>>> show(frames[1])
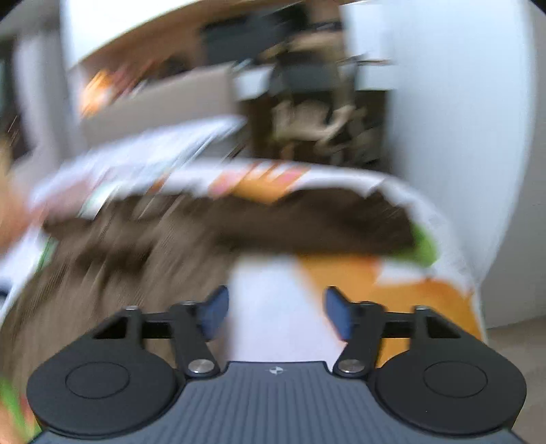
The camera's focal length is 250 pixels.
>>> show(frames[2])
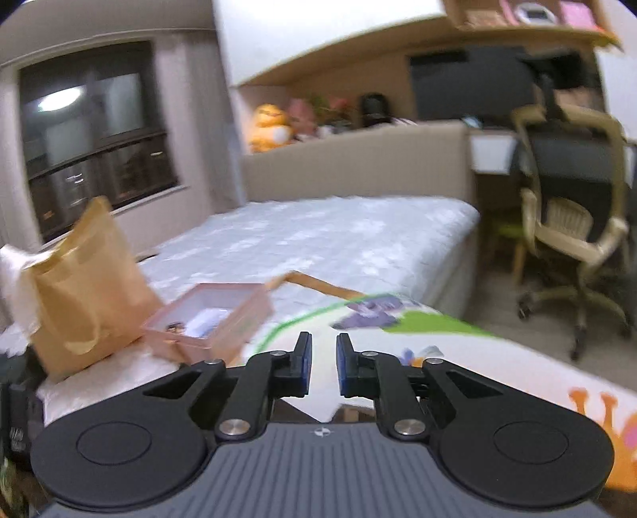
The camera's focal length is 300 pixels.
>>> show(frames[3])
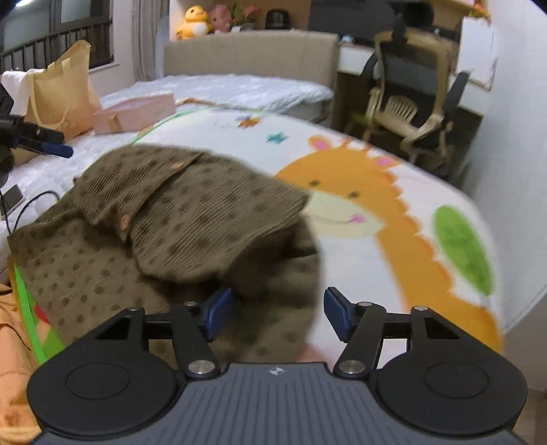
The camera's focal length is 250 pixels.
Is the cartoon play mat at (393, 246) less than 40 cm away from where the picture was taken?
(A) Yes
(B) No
A
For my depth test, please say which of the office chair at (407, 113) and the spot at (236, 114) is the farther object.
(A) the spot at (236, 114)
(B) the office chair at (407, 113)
B
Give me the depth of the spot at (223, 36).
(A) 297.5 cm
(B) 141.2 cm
B
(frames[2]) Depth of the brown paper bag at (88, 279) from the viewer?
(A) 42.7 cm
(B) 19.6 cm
A
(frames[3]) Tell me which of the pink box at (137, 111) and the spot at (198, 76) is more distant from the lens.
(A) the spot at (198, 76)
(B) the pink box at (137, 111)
A
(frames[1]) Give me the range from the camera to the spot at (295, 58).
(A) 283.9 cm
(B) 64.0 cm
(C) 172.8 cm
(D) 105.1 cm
D
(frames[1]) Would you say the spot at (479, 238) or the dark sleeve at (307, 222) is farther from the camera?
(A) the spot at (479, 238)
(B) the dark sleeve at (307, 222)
A
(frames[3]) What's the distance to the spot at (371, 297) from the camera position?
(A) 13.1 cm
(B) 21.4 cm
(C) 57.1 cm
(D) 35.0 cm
B
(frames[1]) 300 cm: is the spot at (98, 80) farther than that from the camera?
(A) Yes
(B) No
B
